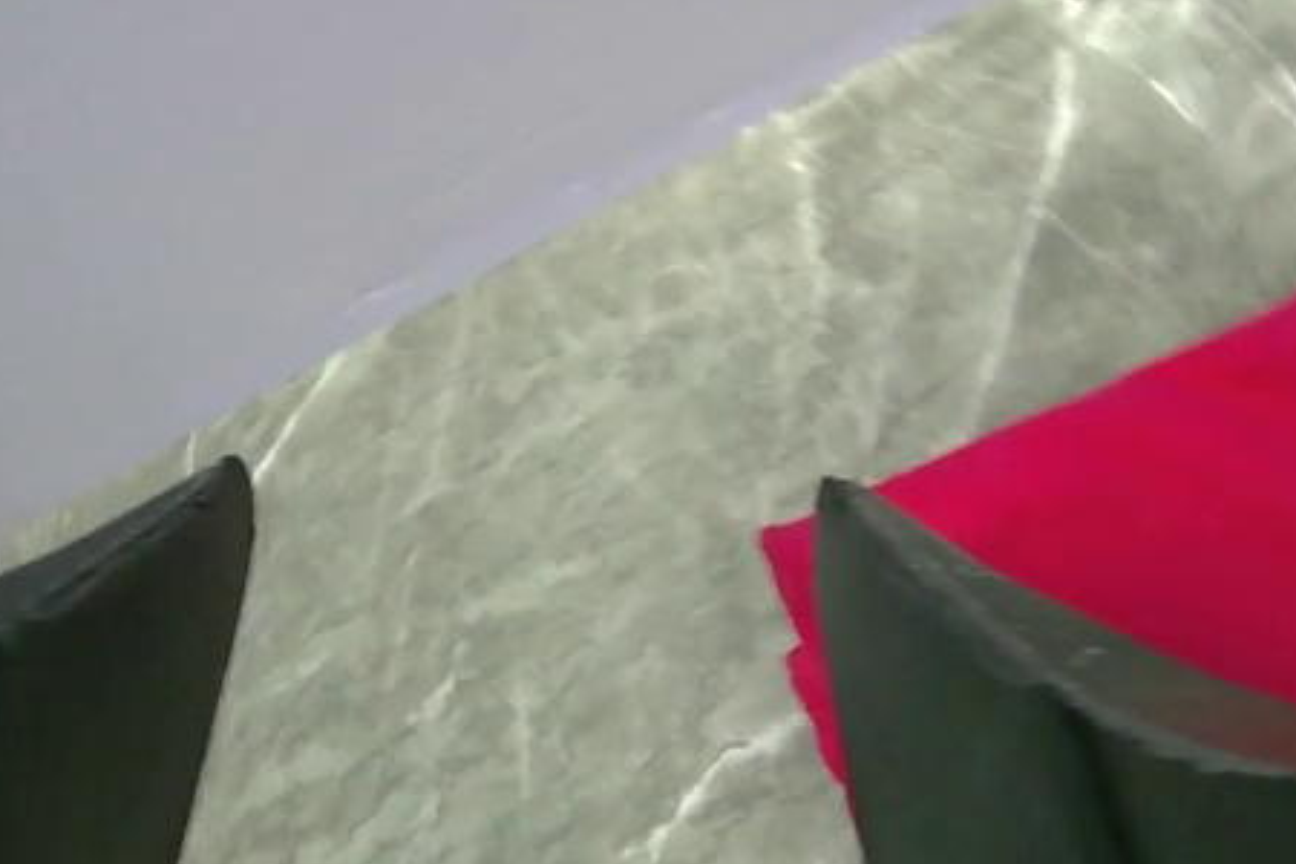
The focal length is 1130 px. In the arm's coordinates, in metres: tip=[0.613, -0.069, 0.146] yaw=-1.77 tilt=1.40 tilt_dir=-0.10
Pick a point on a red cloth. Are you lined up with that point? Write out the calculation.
Red cloth: pixel (1274, 502)
Spot straight below the gripper: (845, 680)
Gap right in the image: about 0.087 m
Gap up in the image: about 0.018 m
Image right, in the arm's axes = (cos(yaw), sin(yaw)) = (cos(-1.77), sin(-1.77)) = (-0.198, -0.980)
Image up, in the arm's axes = (-sin(yaw), cos(yaw)) = (0.980, -0.198)
Move = gap right * image right + gap up * image up = 0.087 * (-0.198, -0.980) + 0.018 * (0.980, -0.198) = (0.000, -0.089) m
Target = tip + move = (0.613, -0.069) + (0.000, -0.089) = (0.613, -0.158) m
Distance to move = sqrt(0.000^2 + (-0.089)^2) = 0.089 m
Lined up (within 0.02 m)? 0.089 >= 0.02, so no
